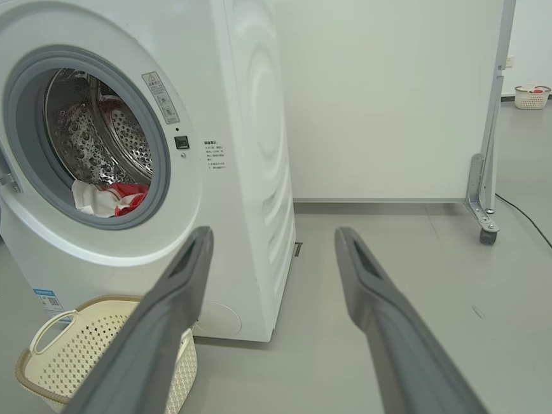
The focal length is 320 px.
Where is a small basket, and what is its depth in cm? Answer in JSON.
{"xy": [529, 98], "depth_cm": 244.3}
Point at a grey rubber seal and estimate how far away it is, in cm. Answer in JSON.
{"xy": [46, 60], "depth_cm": 49.0}
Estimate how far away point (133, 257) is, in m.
0.660
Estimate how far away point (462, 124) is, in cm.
94.8
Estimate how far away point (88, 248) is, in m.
0.677
